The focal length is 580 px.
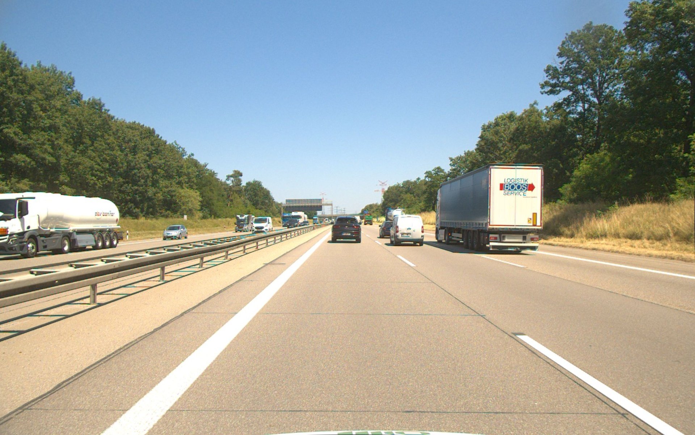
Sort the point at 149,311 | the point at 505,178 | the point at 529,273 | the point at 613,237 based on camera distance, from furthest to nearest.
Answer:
the point at 613,237, the point at 505,178, the point at 529,273, the point at 149,311

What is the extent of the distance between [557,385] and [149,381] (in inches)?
152

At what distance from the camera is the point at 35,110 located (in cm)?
6644

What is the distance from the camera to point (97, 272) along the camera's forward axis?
9.65 meters

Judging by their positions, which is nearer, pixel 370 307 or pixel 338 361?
pixel 338 361

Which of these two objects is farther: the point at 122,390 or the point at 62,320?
the point at 62,320

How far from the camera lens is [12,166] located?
74248mm

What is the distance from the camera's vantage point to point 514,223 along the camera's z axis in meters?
26.4

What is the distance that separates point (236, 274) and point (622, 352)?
37.0 feet

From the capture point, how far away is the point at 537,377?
5.77m

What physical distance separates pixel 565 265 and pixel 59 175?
71782 mm

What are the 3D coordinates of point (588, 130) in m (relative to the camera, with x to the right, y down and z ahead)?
(25.24, -8.53, 62.79)

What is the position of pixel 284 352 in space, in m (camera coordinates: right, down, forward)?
(-0.82, 1.56, 6.91)

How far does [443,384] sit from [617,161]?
4069cm

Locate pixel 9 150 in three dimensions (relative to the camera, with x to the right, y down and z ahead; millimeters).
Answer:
(-38297, -6729, 65163)

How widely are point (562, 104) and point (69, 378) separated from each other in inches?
2537

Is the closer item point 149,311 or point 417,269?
point 149,311

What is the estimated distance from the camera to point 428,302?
1113 centimetres

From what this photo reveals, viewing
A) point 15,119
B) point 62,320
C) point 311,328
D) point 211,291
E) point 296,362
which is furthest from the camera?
point 15,119

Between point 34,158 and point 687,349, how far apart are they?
7124 centimetres

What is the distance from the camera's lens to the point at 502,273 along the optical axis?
17.3 meters

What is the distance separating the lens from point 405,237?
34049 millimetres

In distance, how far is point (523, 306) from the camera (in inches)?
420
